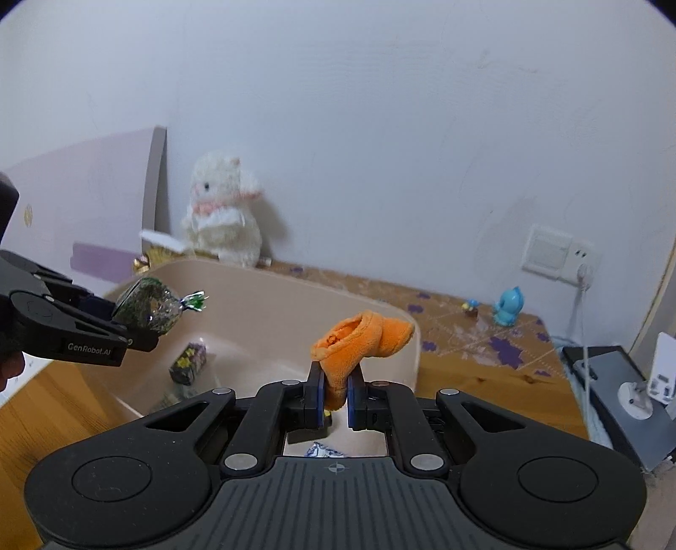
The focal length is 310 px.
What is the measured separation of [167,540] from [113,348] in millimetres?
167

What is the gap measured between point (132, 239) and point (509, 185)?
766mm

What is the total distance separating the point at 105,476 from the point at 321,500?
43 mm

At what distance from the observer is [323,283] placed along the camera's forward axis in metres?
0.56

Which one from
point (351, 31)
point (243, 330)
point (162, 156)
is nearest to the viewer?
point (243, 330)

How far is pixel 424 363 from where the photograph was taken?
1.304 feet

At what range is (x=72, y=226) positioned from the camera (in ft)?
2.10

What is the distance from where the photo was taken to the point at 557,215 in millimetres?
450

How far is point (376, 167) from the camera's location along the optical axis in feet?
1.66

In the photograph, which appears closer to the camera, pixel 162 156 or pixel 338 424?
pixel 338 424

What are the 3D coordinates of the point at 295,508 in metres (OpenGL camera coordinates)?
(-0.007, -0.036, -0.045)

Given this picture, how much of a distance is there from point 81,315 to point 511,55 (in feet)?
2.08

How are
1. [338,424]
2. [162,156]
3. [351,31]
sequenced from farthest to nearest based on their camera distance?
[162,156] → [351,31] → [338,424]

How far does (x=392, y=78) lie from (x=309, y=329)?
1.385ft

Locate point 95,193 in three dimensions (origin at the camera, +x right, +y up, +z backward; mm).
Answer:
(-606, 260, -590)

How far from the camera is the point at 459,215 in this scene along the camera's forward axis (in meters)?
0.51

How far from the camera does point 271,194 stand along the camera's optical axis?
0.57 meters

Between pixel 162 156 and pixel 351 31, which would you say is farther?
pixel 162 156

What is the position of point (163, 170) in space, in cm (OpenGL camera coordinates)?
(-39.6, 29.0, -60.1)

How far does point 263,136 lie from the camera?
0.52 m

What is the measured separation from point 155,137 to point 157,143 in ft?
0.05

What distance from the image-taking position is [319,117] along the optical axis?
484 millimetres

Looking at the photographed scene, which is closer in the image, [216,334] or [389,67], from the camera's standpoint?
[216,334]
